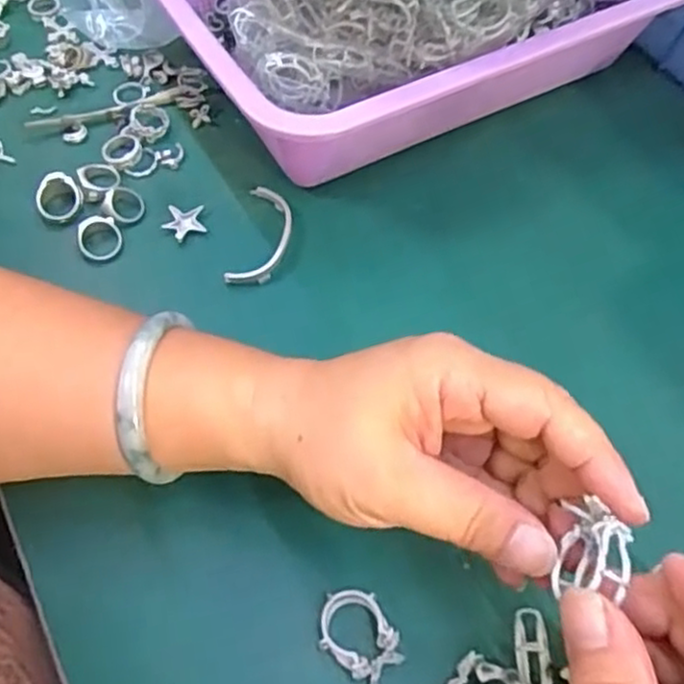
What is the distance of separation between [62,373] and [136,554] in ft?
0.282

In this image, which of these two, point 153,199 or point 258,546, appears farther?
point 153,199

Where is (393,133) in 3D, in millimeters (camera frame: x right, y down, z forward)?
(26, -113, 365)

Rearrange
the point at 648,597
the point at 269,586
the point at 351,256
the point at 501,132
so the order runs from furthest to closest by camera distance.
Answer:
the point at 501,132 → the point at 351,256 → the point at 269,586 → the point at 648,597

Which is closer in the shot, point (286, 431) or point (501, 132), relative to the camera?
point (286, 431)

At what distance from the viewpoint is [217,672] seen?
0.921 feet

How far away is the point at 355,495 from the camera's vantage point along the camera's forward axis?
23.8 cm

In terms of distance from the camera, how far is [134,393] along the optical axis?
0.864 feet

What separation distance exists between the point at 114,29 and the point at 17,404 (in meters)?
0.289

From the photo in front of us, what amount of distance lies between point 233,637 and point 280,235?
0.193 m

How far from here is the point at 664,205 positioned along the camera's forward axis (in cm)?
42.2

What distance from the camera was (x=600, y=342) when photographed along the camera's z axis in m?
0.371

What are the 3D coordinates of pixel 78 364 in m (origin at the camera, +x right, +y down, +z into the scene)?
(-0.102, 0.008, 0.263)

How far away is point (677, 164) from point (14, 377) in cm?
39.4

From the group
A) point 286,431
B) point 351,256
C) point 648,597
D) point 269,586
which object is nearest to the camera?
point 648,597

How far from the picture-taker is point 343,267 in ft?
1.233

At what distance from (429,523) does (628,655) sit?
6.0 centimetres

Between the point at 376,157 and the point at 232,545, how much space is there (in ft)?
0.731

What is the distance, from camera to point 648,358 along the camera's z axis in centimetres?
37.0

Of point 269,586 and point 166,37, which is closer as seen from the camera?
point 269,586

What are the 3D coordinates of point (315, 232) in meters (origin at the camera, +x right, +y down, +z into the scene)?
(-0.016, -0.062, 0.385)

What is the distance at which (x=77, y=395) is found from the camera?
0.866 ft

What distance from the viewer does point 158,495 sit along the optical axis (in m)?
0.312
